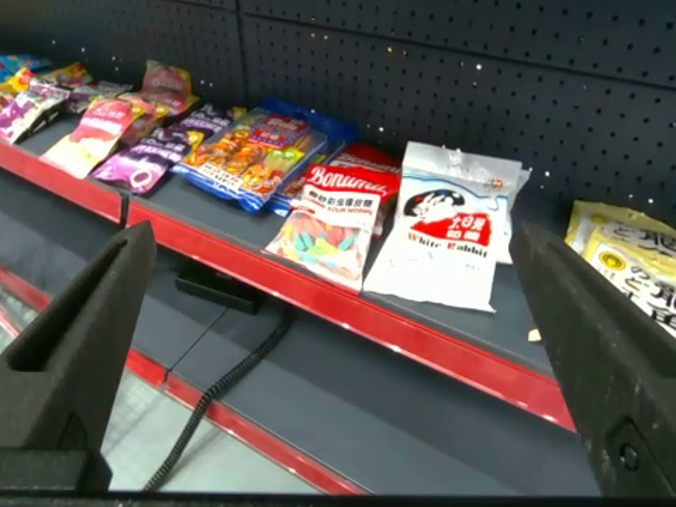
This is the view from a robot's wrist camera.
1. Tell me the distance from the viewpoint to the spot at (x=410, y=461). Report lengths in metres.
0.787 metres.
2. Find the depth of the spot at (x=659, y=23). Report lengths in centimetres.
49.5 centimetres.
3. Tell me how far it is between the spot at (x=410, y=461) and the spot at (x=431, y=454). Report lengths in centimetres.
3.8 centimetres.
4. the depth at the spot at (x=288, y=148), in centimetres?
66.2 centimetres.
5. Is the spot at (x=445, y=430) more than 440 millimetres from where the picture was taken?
Yes.
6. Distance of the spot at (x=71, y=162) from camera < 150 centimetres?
Yes.
